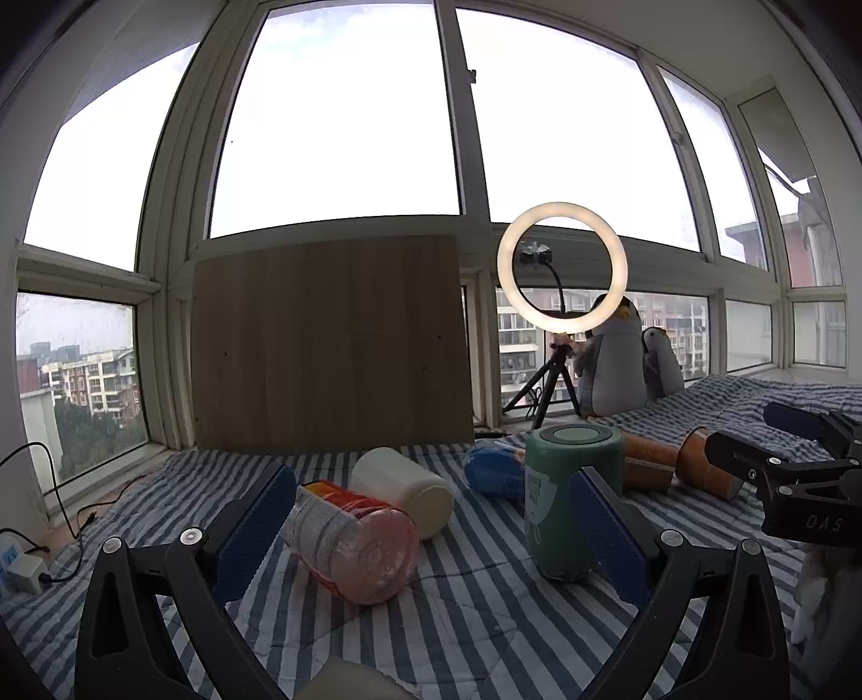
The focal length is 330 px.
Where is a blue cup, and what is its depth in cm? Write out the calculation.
Location: (493, 471)
Edges: (493, 495), (494, 441)
Size in pixels = sqrt((494 - 493)^2 + (495 - 441)^2) = 54 px
Physical size: about 6.3 cm
Distance = focal length * physical size / size in pixels = 330 * 6.3 / 54 = 38.5 cm
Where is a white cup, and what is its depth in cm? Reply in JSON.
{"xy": [404, 488], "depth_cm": 28.7}
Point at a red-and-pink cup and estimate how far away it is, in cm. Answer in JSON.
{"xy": [353, 544], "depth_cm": 19.3}
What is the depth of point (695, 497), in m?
0.270
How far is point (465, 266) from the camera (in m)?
0.658
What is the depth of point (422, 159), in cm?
65.6
